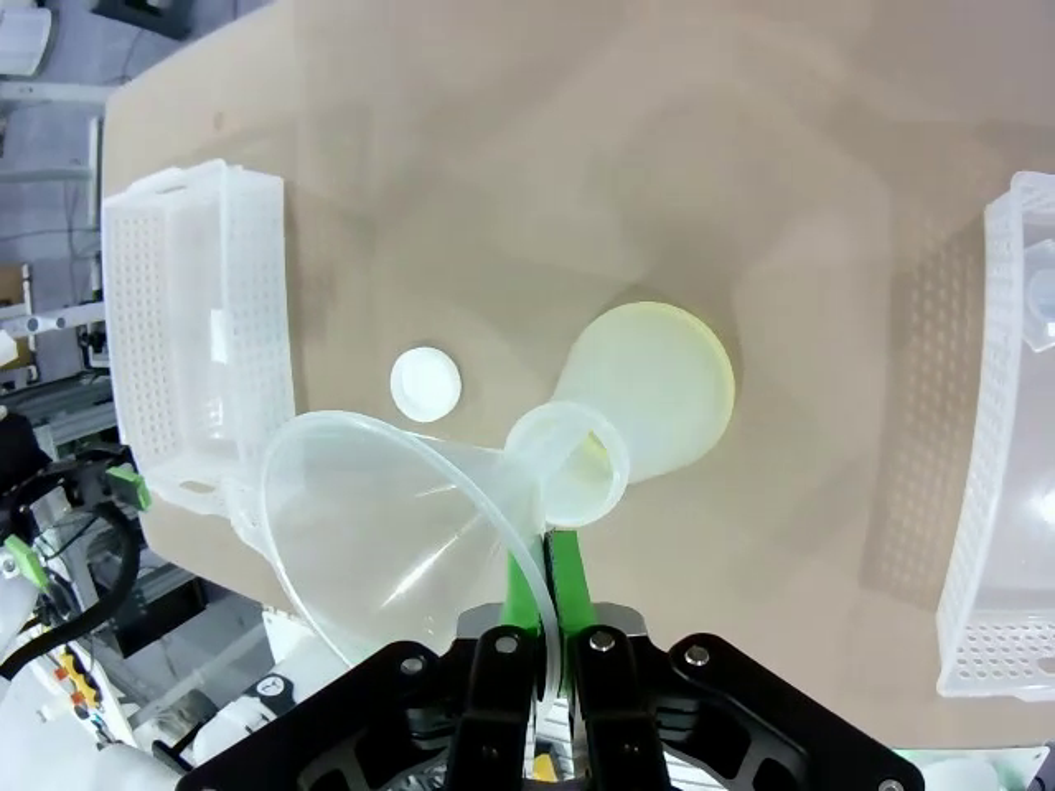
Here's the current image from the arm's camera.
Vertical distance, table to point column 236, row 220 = 6 cm.
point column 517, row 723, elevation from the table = 30 cm.
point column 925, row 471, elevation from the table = 0 cm.
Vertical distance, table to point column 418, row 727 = 30 cm.
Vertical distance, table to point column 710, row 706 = 28 cm.
